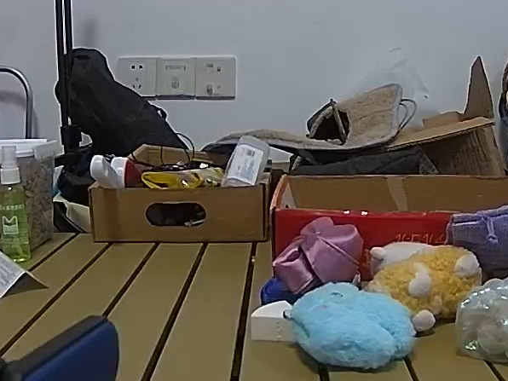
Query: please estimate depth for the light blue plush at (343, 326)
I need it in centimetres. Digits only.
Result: 40.8
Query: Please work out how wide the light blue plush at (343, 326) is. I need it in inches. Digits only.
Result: 3.3
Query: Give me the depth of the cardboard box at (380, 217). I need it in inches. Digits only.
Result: 23.5
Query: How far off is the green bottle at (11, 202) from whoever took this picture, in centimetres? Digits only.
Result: 64.4
